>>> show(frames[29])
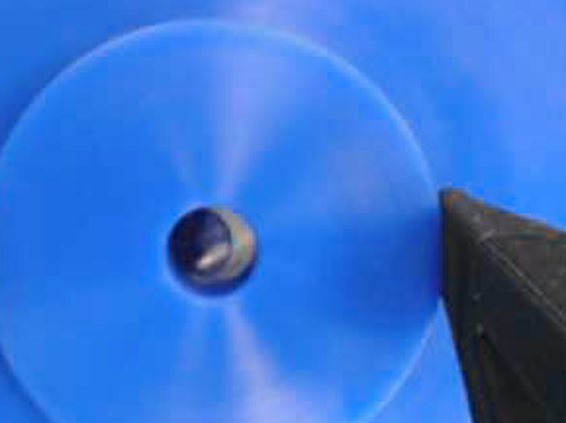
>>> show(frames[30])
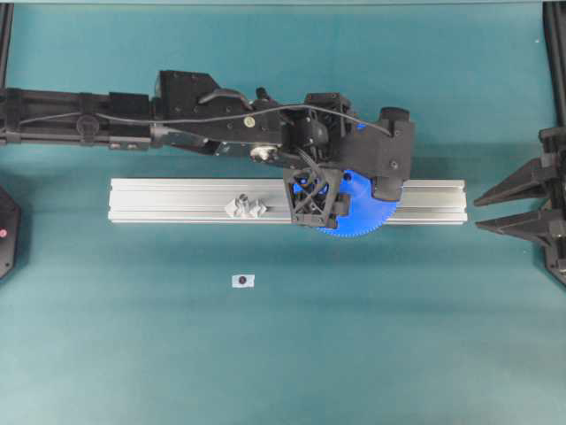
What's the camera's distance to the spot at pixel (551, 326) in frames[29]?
116 mm
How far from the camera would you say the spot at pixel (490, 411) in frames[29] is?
141 mm
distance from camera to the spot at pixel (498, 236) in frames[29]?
139 mm
